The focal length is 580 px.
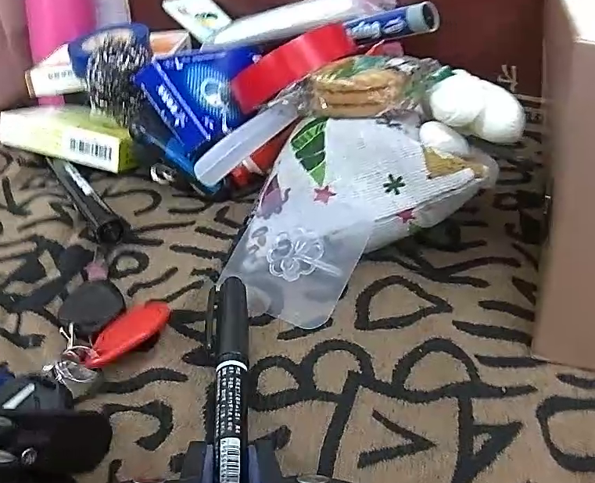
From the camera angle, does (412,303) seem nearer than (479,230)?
Yes

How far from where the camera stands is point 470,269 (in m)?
0.247

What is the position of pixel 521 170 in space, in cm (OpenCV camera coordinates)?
(13.2, -4.4, 32.7)

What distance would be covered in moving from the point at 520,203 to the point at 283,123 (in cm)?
13.2

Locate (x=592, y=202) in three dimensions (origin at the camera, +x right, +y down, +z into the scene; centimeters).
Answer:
(9.0, -1.4, 16.3)

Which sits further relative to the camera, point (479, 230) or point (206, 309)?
point (479, 230)

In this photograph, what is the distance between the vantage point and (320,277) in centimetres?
23.0

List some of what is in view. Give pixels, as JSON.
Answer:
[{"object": "black marker", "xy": [231, 402]}]

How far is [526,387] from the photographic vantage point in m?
0.187

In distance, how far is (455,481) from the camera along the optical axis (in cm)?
15.3

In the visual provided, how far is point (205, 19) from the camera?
1.445ft

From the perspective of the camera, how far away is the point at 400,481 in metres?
0.155

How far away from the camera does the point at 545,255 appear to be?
0.679 feet

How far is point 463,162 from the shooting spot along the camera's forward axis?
0.225 metres

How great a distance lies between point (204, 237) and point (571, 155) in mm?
177

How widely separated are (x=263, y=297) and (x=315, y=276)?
0.023 meters

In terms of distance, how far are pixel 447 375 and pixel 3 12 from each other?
1.681 feet

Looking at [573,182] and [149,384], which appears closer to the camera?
[573,182]
